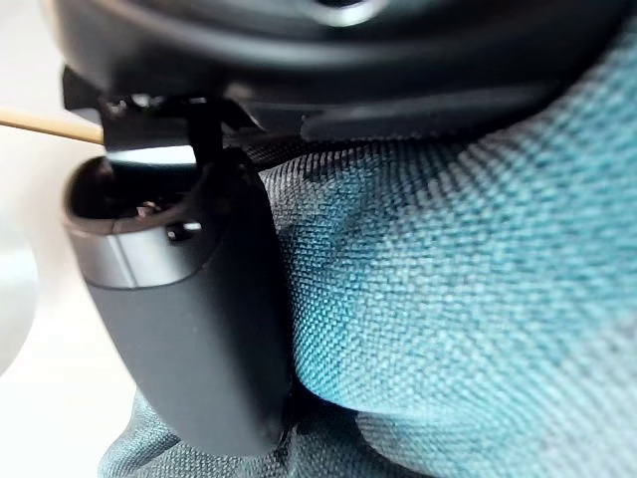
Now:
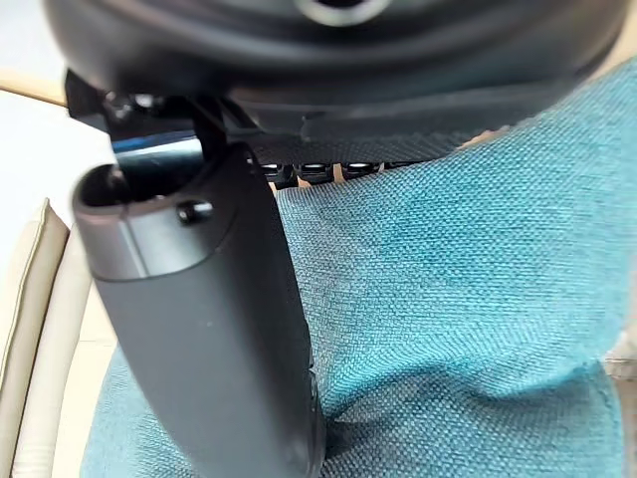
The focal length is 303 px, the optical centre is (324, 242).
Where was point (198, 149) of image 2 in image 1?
moved
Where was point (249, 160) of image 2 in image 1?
on the gripper
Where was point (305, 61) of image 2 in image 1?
on the gripper
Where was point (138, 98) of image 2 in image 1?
on the gripper
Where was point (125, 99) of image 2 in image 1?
on the gripper
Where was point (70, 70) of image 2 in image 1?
on the gripper
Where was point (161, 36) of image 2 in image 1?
on the gripper
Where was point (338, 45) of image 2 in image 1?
on the gripper
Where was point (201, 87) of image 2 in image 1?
on the gripper
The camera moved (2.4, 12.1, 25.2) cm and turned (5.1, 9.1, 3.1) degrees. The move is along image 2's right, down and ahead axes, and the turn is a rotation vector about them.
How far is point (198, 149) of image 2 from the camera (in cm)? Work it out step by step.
In image 1: it moved, so can't triangulate
Depth by eye ≈ 4.5 cm
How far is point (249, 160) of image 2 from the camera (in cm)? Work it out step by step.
In image 1: it moves with the camera, so can't triangulate
Depth by eye ≈ 5.4 cm
